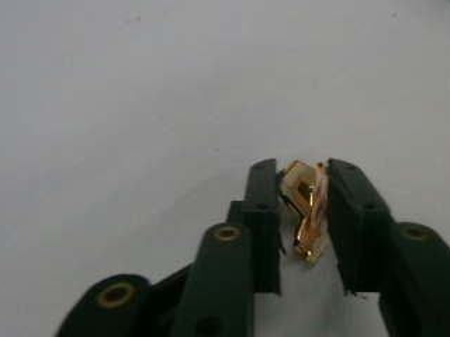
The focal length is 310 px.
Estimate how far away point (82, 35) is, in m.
0.157
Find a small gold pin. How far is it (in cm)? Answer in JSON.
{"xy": [304, 186], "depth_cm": 9.9}
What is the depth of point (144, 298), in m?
0.057
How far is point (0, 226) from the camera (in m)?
0.110
